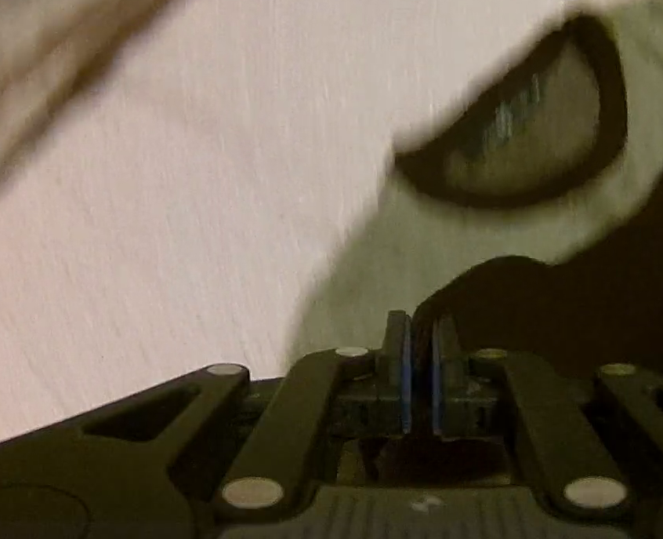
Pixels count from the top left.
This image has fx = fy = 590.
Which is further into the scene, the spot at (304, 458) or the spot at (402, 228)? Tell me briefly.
Looks like the spot at (402, 228).
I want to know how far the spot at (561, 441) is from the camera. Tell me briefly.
I'd say 71 millimetres.
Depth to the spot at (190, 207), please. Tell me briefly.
That's 261 millimetres.
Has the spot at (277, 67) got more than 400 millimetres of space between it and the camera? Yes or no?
no
